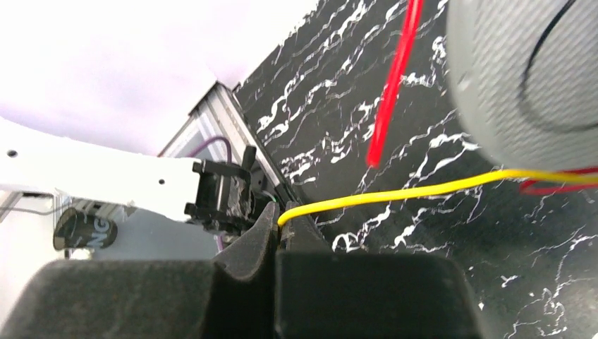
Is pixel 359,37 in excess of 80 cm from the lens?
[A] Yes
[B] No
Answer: [B]
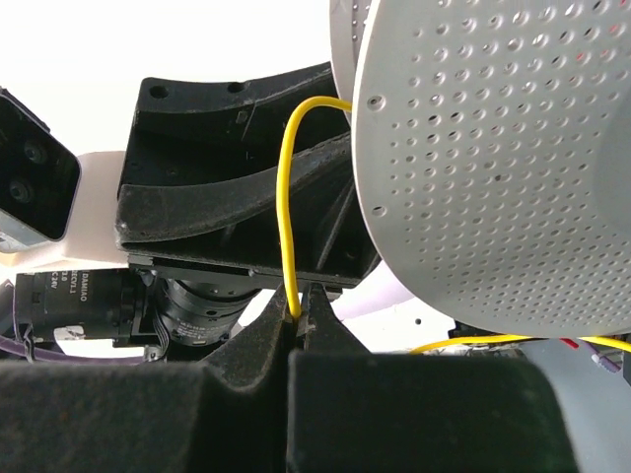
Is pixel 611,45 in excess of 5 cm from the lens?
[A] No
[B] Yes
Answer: [B]
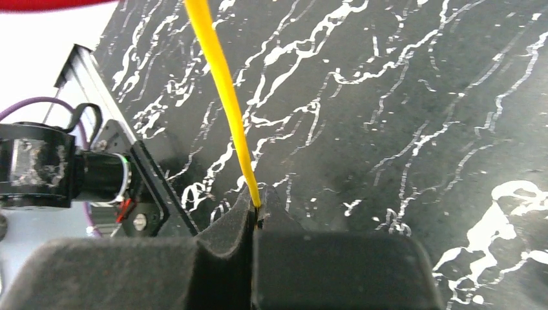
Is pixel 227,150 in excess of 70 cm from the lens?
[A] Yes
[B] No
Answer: [B]
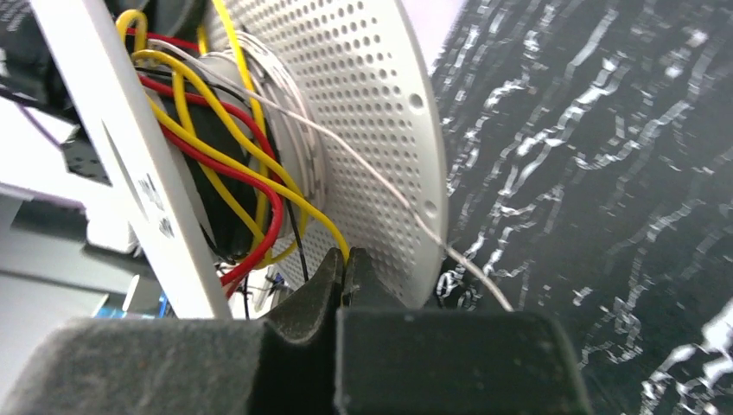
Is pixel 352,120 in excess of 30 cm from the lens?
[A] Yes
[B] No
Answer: [B]
